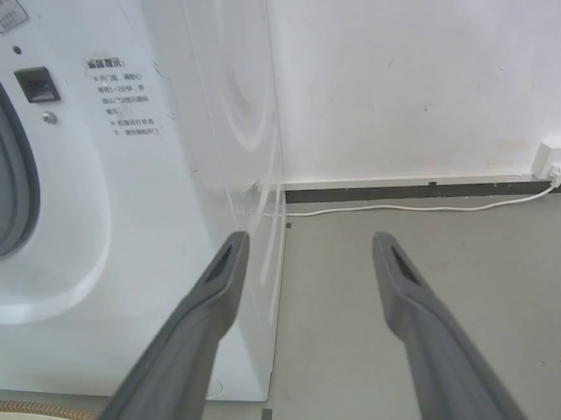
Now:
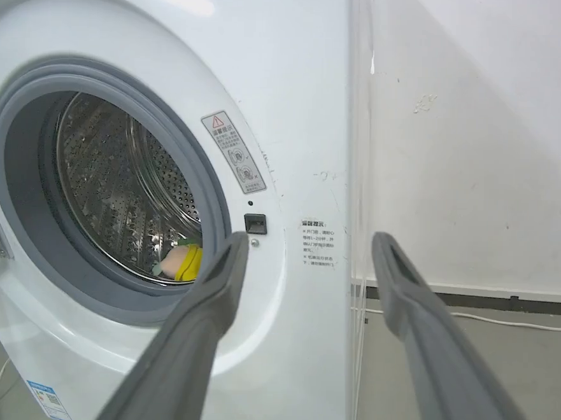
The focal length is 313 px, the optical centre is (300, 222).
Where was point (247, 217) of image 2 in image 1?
[21, 76]
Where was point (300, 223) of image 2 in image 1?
[86, 66]
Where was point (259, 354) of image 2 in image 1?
[113, 272]
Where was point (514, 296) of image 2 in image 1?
[432, 182]
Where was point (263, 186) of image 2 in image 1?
[24, 15]
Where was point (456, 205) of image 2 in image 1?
[372, 87]
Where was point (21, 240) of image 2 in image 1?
out of view
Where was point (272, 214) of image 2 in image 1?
[52, 62]
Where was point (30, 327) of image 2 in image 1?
out of view
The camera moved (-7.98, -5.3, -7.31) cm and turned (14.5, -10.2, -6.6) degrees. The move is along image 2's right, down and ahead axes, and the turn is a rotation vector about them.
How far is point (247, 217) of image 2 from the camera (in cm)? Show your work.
Same point in image 1: (21, 76)
Lens distortion: too large to triangulate
Estimated depth: about 31.7 cm
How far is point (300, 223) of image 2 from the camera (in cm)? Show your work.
Same point in image 1: (86, 66)
Lens distortion: small
With the camera's turn undone = (86, 66) rotated by (-14.5, 10.2, 6.6) degrees = (185, 148)
Shift in x = 185 - 300 = -115 px
Pixels from centre = 185 - 300 = -115 px
Depth = (focal length * move right - pixels from centre * move ahead) / shift = (313 * (-7.98) - (-115) * (-7.31)) / (-115) = (-2497.74 - 840.65) / (-115) = -3338.39 / (-115) = 29.0 cm
